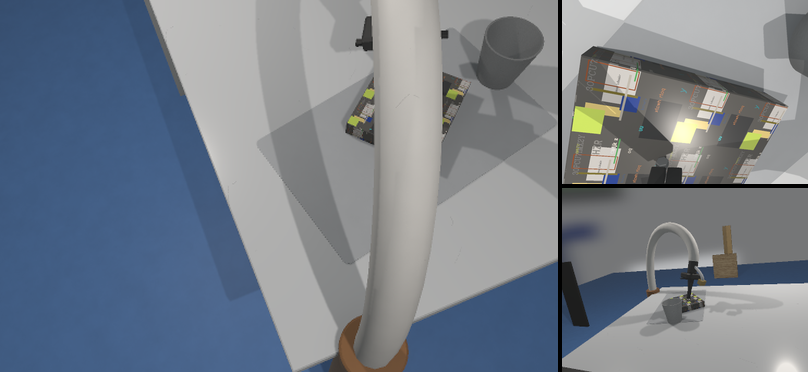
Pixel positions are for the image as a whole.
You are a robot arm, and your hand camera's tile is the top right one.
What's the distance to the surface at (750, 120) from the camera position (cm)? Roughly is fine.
13 cm
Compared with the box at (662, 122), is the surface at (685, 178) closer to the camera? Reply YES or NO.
NO
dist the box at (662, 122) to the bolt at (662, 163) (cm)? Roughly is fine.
3 cm
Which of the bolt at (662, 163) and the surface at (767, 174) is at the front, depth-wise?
The bolt at (662, 163)
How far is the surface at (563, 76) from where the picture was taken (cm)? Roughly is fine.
11 cm
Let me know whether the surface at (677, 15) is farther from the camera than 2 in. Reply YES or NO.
YES
